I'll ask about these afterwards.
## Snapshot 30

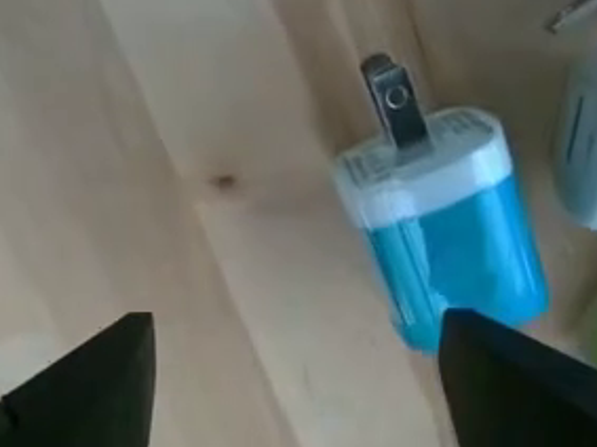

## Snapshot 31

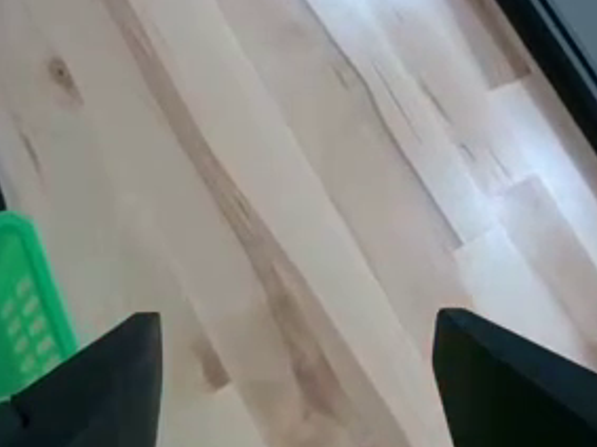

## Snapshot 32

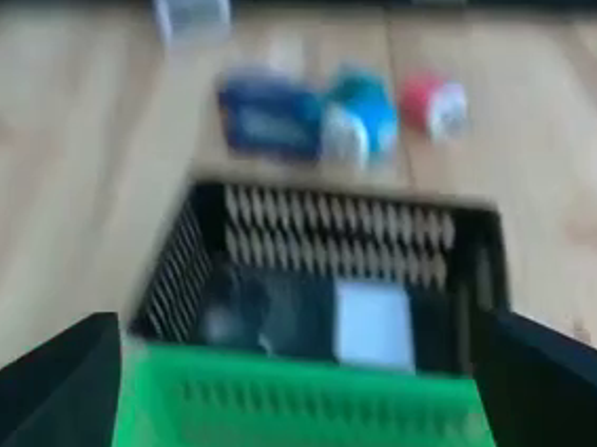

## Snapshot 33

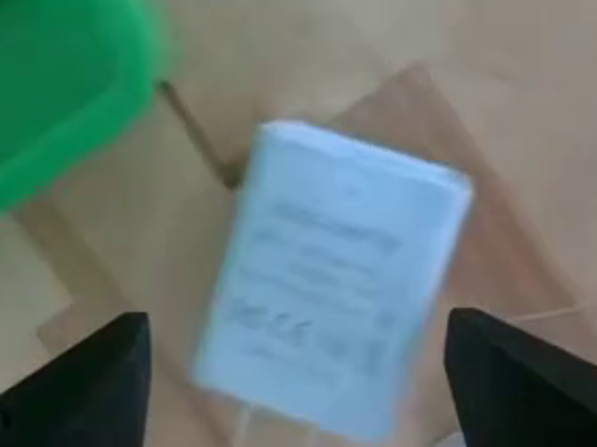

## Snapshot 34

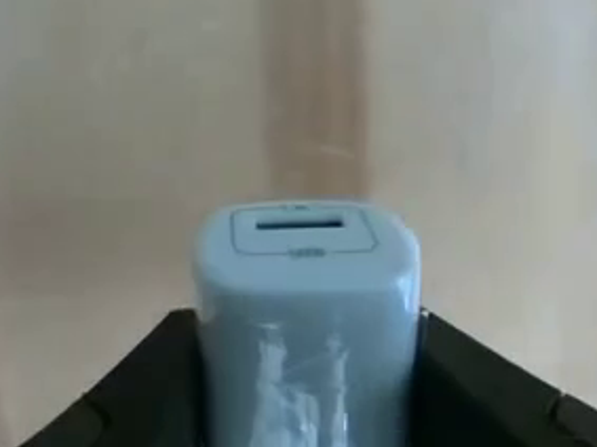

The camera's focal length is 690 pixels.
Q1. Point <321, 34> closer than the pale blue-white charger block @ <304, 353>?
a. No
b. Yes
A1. a

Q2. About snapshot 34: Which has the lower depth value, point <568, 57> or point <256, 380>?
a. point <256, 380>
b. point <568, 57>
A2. a

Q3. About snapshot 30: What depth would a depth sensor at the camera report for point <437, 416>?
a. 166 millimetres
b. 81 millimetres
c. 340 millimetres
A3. a

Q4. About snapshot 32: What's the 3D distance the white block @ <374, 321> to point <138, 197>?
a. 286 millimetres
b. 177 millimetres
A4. b

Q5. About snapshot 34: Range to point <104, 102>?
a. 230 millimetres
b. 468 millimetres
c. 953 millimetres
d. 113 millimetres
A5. d

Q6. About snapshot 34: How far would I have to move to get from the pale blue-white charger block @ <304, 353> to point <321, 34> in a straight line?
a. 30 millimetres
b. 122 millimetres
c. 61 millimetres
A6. c

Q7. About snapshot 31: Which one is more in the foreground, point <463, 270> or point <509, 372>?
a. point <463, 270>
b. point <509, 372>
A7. b

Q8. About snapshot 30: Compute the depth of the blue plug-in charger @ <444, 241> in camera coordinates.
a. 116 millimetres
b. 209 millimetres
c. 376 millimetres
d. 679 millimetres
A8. a

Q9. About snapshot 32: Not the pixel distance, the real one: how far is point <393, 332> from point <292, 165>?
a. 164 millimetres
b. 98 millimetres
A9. a

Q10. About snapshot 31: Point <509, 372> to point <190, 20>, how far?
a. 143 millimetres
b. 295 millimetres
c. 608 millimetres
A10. b

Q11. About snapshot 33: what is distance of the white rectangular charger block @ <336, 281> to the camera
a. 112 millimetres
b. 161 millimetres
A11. a

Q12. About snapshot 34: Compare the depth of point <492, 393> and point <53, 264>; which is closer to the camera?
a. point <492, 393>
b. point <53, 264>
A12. a

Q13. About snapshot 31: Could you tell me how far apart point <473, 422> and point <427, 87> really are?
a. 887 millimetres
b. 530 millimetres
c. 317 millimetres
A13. c

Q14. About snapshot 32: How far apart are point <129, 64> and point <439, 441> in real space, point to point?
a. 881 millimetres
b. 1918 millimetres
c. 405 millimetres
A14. c

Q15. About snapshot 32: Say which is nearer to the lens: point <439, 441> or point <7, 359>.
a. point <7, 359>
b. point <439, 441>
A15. b

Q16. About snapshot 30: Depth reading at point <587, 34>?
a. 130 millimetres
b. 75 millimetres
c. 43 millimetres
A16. a

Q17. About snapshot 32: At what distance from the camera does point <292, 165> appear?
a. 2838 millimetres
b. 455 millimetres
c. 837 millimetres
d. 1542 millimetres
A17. b

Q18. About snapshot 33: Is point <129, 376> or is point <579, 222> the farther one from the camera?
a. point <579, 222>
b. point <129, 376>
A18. a

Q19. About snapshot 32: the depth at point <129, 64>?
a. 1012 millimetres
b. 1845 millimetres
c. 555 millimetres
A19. c

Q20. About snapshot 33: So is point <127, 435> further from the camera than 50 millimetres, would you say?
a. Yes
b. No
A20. a

